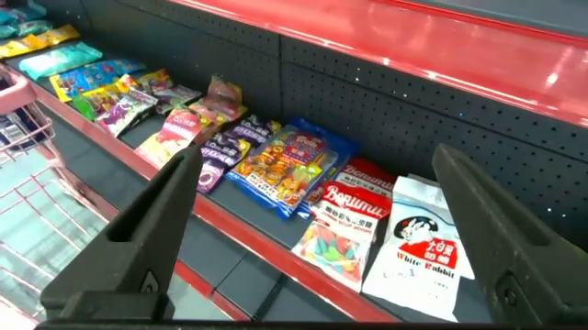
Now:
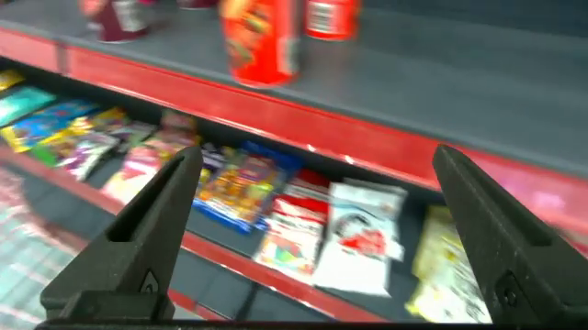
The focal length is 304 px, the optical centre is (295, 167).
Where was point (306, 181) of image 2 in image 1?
[362, 172]
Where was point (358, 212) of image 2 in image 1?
[427, 214]
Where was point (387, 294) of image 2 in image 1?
[455, 321]
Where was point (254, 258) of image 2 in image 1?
[294, 250]
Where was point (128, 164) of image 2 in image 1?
[166, 126]
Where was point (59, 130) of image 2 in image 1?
[103, 85]
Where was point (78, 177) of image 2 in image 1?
[115, 133]
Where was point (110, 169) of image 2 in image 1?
[148, 129]
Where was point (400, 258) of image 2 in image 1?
[470, 276]
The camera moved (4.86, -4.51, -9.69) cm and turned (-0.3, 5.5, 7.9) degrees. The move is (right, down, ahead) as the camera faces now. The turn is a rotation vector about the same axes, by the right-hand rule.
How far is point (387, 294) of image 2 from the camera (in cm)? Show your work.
In image 1: (455, 321)
Lens distortion: small
Corrected for the turn = (455, 321) rotated by (0.3, -5.5, -7.9) degrees = (437, 292)
Parallax in x = 437 − 387 = 50 px
Pixels from centre = 437 − 295 = 142 px
Depth = (focal length × move right − pixels from centre × move ahead) / parallax = (304 × 4.86 − 142 × (-9.69)) / 50 = (1477.44 − (-1375.98)) / 50 = 2853.42 / 50 = 57.1 cm
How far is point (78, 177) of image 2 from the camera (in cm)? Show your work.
In image 1: (115, 133)
Lens distortion: small
Corrected for the turn = (115, 133) rotated by (0.3, -5.5, -7.9) degrees = (70, 158)
Parallax in y = 158 − 177 = -19 px
Pixels from centre = 158 − 167 = -9 px
Depth = (focal length × move down − pixels from centre × move ahead) / parallax = (304 × (-4.51) − (-9) × (-9.69)) / (-19) = (-1371.04 − 87.21) / (-19) = -1458.25 / (-19) = 76.8 cm
